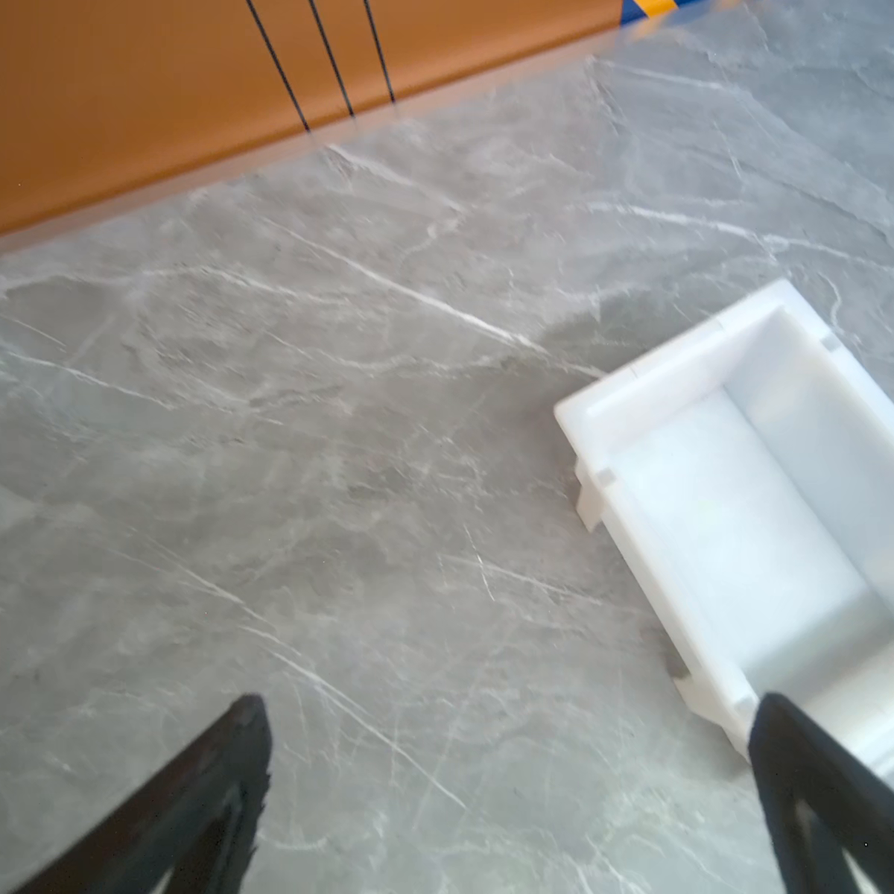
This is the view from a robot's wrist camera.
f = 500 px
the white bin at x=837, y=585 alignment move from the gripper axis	16.2 cm to the right, 9.0 cm down
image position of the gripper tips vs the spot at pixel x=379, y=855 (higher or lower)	higher
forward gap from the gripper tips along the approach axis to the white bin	13.4 cm
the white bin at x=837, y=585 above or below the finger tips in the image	above
